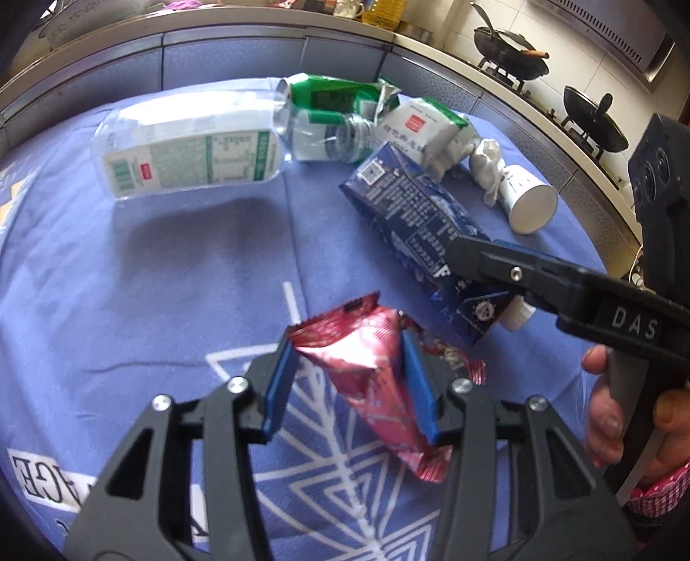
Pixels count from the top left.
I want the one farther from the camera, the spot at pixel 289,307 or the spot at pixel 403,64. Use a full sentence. Looking at the spot at pixel 289,307 and the spot at pixel 403,64, the one further back is the spot at pixel 403,64.
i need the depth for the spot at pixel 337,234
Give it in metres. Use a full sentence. The scene depth at the spot at pixel 337,234 is 0.171 meters.
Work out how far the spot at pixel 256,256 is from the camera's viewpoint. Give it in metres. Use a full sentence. From the viewpoint of this photo, the spot at pixel 256,256 is 0.145 meters away.
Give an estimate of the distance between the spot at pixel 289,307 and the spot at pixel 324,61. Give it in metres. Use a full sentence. From the spot at pixel 289,307 to the spot at pixel 324,61 it is 0.797 meters.
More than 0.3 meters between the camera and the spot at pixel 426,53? yes
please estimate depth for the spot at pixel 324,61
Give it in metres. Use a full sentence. Relative to the camera, the spot at pixel 324,61 sits at a depth of 0.605 meters.
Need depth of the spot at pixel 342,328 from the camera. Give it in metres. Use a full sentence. The spot at pixel 342,328 sits 0.105 meters from the camera.
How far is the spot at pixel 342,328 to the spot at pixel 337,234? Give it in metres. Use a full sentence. Taking depth into account, the spot at pixel 342,328 and the spot at pixel 337,234 are 0.081 meters apart.
